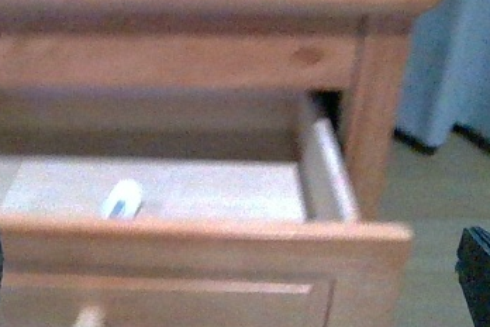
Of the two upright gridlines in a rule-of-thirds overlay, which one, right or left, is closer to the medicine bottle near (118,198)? left
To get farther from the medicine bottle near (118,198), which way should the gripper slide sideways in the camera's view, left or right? right
